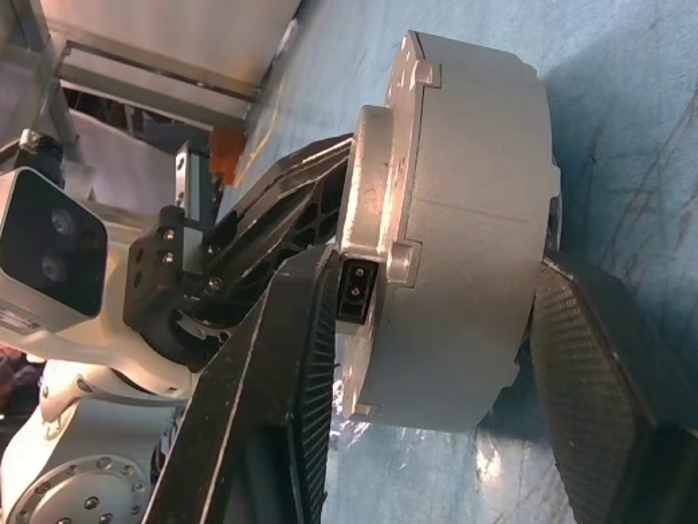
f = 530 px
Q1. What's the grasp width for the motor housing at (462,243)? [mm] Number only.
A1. 38

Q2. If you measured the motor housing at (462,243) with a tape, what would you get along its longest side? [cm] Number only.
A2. 9

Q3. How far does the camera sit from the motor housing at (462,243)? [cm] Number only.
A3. 9

